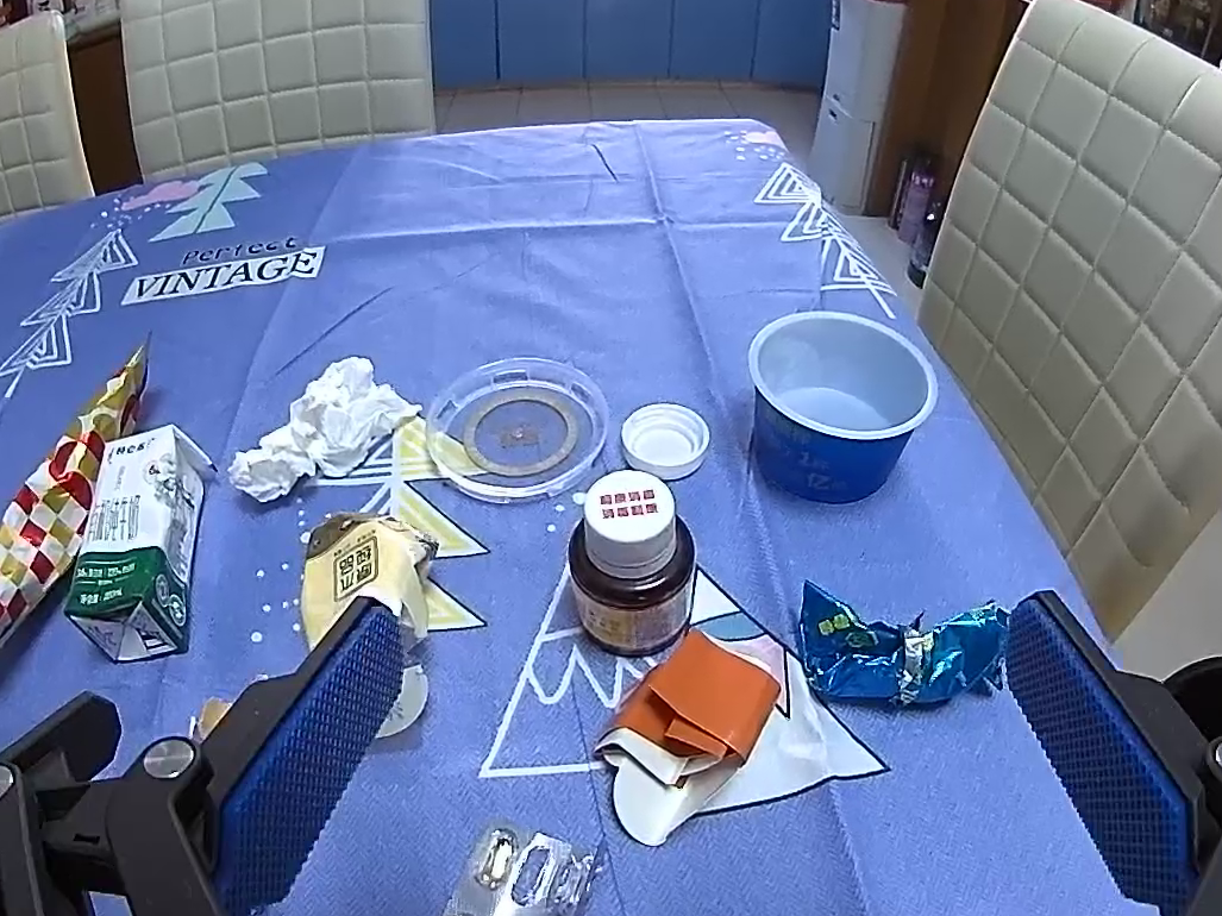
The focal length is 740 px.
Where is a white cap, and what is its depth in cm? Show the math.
Position in the image: (664, 437)
Edges: (621, 423), (704, 453)
Apparent size = √((704 − 621)² + (453 − 423)²) = 88 px
True size ≈ 4.2 cm
Depth = focal length × true size / apparent size = 740 × 4.2 / 88 = 35.3 cm
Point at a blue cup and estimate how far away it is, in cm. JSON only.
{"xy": [843, 405], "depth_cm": 36.6}
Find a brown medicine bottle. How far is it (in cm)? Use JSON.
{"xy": [631, 565], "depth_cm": 23.5}
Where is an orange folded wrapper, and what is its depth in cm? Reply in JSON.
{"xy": [700, 702], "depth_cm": 22.4}
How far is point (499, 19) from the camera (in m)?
2.647
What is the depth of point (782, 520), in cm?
32.4
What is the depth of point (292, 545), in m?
0.289
